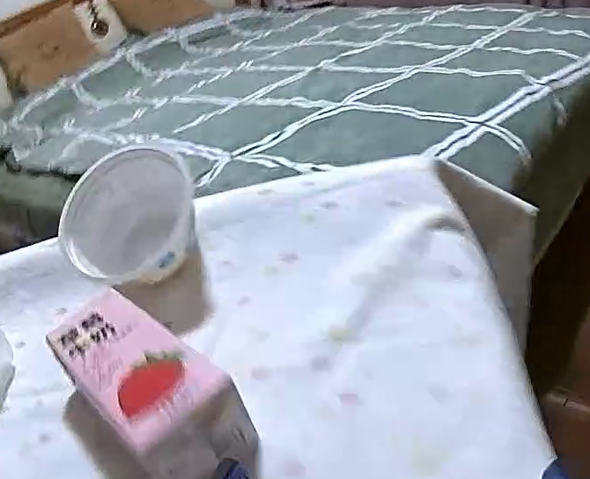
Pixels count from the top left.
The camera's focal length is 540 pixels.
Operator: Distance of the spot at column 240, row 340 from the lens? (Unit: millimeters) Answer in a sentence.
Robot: Relative to the camera, the spot at column 240, row 340 sits at a depth of 293mm.
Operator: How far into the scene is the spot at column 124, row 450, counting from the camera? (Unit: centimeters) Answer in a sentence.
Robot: From the viewpoint of this photo, the spot at column 124, row 450 is 24.6cm away.
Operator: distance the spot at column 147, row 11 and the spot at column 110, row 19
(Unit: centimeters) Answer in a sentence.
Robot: The 3D distance between the spot at column 147, row 11 and the spot at column 110, row 19 comes to 18.8cm.
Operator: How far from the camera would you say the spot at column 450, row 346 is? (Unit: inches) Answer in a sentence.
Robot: The distance from the camera to the spot at column 450, row 346 is 10.0in.
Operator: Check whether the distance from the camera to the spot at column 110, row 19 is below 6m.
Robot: yep
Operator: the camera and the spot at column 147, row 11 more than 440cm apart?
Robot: nope
